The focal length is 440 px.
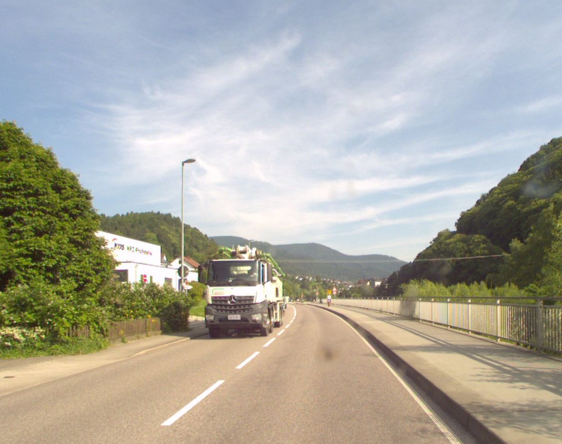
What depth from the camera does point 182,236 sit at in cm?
2178

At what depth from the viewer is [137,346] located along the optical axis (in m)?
14.2

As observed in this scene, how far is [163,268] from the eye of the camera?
43.7 metres

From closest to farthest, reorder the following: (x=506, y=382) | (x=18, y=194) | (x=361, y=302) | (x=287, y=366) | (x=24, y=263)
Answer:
(x=506, y=382), (x=287, y=366), (x=24, y=263), (x=18, y=194), (x=361, y=302)

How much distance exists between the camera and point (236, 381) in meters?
8.03

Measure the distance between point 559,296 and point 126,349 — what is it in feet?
38.6

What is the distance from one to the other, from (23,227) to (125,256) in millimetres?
27694

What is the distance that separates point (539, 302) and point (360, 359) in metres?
4.18

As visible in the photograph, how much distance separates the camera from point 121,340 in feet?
49.8

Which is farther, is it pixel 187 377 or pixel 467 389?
pixel 187 377

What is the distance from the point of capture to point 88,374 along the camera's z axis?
9.44 meters

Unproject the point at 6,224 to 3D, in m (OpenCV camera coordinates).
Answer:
(-9.92, 0.24, 17.38)

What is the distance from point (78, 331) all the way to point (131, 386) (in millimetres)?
5725

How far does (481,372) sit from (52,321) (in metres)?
11.5

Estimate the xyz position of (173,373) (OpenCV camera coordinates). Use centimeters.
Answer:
(-226, 319, 931)

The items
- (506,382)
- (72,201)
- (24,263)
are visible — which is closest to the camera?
(506,382)

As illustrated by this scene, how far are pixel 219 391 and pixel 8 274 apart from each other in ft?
40.6

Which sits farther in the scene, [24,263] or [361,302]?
[361,302]

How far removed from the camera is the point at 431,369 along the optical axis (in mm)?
7358

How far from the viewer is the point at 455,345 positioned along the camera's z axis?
10.8 m

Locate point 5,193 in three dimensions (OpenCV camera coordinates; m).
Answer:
(-9.85, -0.88, 17.40)

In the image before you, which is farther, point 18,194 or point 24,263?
point 18,194

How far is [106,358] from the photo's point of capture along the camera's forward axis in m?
11.9
